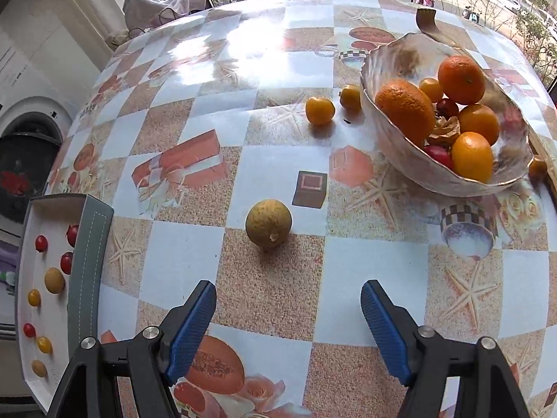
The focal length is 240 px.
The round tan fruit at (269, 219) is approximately 1.0 inches in width.
